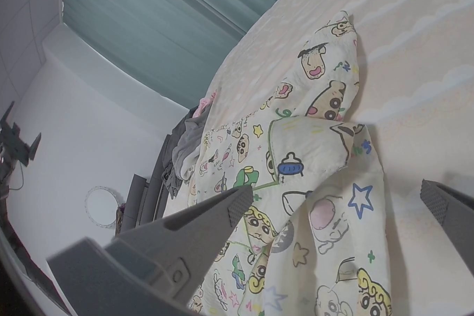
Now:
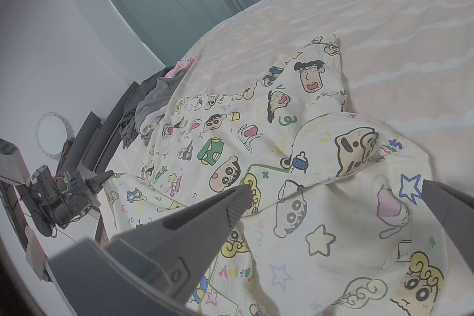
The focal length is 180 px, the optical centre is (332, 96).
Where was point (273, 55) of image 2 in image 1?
[286, 58]
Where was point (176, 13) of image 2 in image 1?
[186, 59]
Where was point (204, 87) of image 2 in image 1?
[229, 115]
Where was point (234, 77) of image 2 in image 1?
[255, 93]
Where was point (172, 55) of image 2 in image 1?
[194, 99]
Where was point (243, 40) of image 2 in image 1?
[254, 57]
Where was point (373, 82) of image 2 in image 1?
[410, 37]
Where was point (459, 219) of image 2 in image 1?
on the gripper
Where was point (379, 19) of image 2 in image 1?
out of view
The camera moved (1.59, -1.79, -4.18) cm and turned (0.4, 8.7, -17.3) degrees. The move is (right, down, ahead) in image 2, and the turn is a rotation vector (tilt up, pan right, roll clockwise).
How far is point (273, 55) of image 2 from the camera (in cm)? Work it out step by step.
Same point in image 1: (286, 58)
Lens distortion: small
Corrected for the turn = (286, 58) rotated by (-0.4, -8.7, 17.3) degrees = (270, 41)
Disparity in y = 41 - 55 = -14 px
Pixels from centre = 41 - 96 = -55 px
Depth = (focal length × move down - pixels from centre × move ahead) / disparity = (180 × (-1.79) - (-55) × (-4.18)) / (-14) = (-322.2 - 229.9) / (-14) = -552.1 / (-14) = 39.4 cm
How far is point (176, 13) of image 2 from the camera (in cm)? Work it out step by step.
Same point in image 1: (186, 59)
Lens distortion: too large to triangulate
Estimated depth ≈ 144.2 cm
